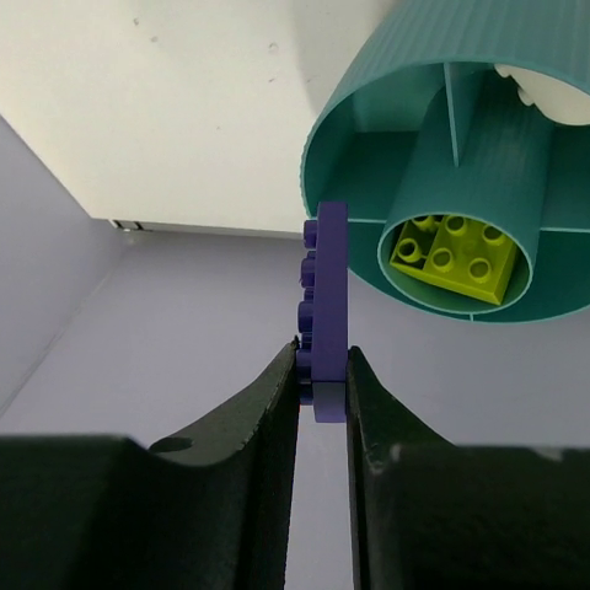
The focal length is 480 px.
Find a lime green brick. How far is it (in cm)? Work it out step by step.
Location: (459, 255)
Endpoints: (401, 235), (512, 271)
Size in the image = sqrt((512 - 401)^2 + (271 - 235)^2) = 117 px
Real size ≈ 4.9 cm
Depth = focal length * real size / size in the image = 480 * 4.9 / 117 = 20.1 cm
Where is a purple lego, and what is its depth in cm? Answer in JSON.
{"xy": [322, 355], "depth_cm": 13.0}
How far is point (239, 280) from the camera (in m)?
0.460
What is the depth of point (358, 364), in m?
0.126
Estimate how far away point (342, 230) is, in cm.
15.2
